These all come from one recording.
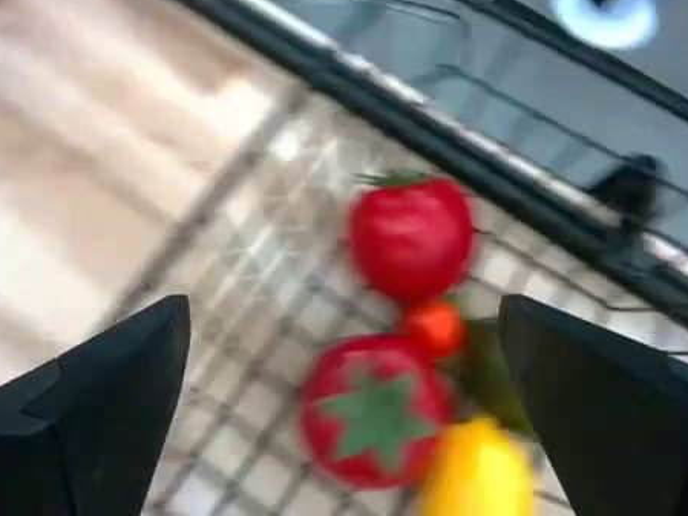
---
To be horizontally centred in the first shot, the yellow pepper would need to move left.
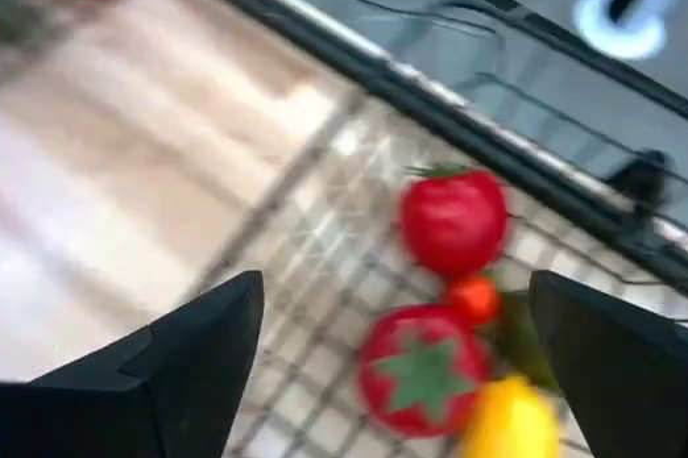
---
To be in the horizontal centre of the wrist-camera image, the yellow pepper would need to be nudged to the left.
